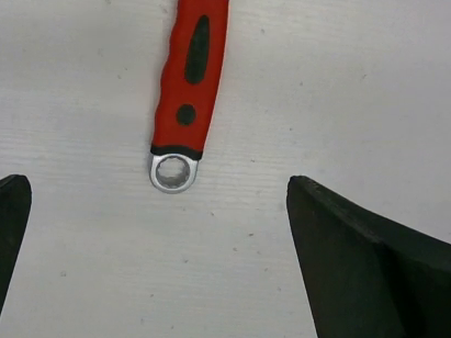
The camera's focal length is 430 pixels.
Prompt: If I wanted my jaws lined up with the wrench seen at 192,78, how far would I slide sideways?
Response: 17 millimeters right

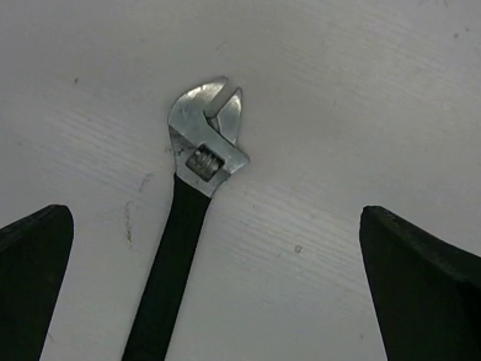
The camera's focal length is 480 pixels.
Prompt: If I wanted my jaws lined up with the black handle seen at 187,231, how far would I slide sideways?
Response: 19 millimeters left

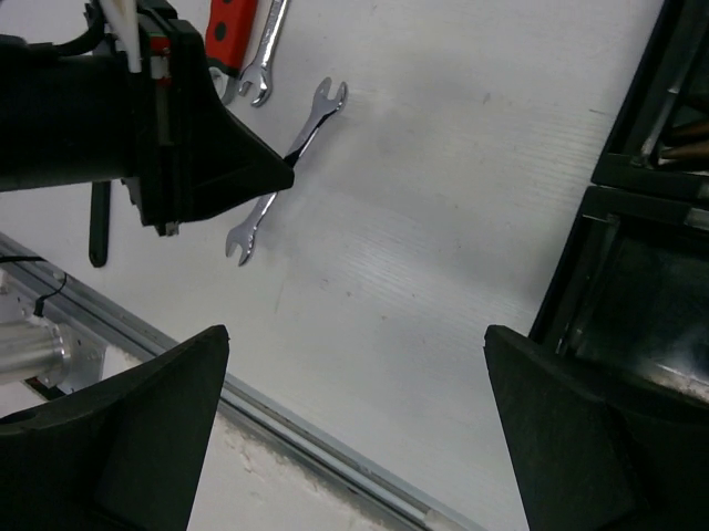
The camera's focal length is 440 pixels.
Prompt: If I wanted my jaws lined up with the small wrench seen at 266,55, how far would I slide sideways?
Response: 67 millimeters left

